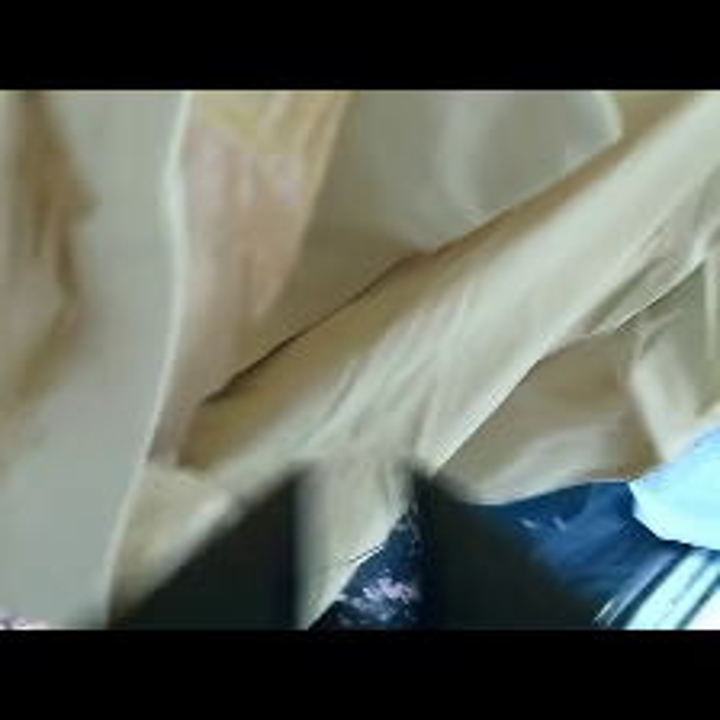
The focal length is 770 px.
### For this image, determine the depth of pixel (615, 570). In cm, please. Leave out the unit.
76.3

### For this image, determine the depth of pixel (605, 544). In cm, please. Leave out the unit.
77.6

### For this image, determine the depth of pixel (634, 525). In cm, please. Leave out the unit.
80.6

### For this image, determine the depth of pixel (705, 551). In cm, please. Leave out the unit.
82.2

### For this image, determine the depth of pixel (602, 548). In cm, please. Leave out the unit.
77.2

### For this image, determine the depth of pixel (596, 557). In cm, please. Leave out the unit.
76.1

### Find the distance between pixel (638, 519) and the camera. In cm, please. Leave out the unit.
80.9

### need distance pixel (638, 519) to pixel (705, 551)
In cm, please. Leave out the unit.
8.6

